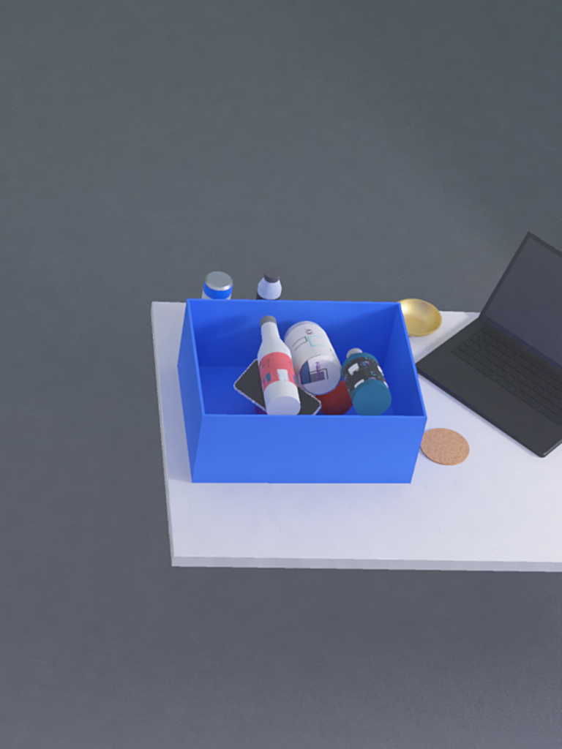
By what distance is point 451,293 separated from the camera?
556.0 cm

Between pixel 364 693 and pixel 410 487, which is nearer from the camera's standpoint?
pixel 410 487

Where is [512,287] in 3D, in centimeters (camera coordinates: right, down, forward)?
(45.1, -16.9, 433.8)

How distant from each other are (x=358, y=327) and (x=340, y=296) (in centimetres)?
134.4

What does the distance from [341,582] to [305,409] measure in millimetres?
918

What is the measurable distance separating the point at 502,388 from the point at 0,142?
78.73 inches

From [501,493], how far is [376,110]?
7.294 feet

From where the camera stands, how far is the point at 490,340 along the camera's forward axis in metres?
4.323

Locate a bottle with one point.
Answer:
(276, 371)

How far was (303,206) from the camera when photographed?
5.726 metres

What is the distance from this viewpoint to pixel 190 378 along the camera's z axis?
3.995 meters

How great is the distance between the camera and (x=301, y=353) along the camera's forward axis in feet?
13.184

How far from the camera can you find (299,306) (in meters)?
4.099

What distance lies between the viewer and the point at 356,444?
12.939 ft

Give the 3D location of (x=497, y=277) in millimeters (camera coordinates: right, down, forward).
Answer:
(548, -245, 5628)

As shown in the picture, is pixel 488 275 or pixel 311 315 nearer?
pixel 311 315

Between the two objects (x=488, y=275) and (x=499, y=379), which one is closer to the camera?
(x=499, y=379)

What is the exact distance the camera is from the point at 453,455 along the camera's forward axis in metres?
4.096
